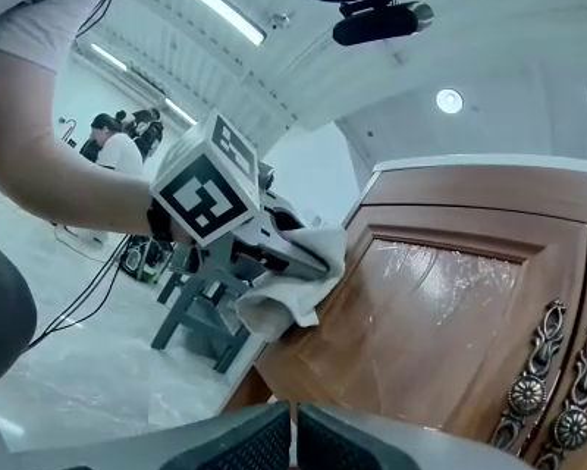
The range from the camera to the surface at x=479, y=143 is 126.6 inches.
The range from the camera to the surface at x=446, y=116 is 128.8 inches.
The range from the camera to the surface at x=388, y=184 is 12.6 inches.
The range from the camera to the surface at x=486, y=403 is 3.4 inches.
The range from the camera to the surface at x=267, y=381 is 9.1 inches.
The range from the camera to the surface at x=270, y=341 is 9.1 inches.
